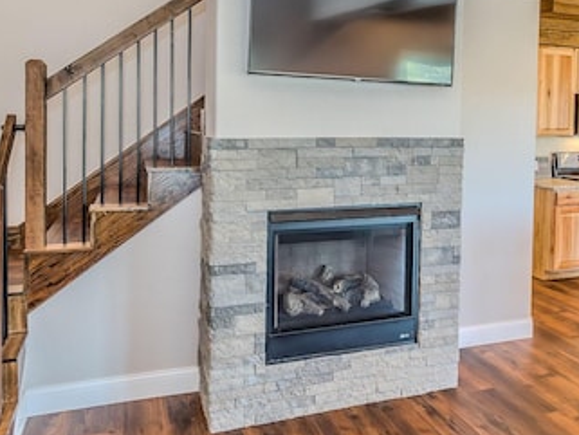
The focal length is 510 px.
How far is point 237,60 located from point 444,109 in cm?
129

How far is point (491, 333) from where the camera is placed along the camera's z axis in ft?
12.5

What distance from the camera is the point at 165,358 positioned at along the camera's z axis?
115 inches

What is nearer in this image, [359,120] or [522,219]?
[359,120]

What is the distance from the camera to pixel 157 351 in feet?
9.55

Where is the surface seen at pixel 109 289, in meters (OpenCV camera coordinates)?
(-0.97, 0.37, 2.75)

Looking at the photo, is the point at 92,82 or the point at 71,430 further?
the point at 92,82

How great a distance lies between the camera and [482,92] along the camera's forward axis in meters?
3.49

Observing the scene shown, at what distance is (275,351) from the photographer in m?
2.76

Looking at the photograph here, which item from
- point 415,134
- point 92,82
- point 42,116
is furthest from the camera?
point 92,82

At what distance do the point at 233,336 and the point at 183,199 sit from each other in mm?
773

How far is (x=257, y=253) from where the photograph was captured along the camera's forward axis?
2.66 m

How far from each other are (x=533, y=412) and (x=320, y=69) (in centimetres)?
216

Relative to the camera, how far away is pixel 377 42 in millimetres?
2638

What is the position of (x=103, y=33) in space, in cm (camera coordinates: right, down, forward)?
(-133, -132, 347)

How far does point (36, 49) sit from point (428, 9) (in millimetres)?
2586

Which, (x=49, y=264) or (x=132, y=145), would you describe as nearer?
(x=49, y=264)

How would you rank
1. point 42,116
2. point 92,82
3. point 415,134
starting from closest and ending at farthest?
point 42,116
point 415,134
point 92,82

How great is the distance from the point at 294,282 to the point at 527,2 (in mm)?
2602

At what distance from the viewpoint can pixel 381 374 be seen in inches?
118

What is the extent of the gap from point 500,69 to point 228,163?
2176mm

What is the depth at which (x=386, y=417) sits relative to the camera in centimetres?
285

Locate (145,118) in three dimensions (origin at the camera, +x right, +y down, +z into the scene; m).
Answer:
(-1.07, -0.75, 3.66)
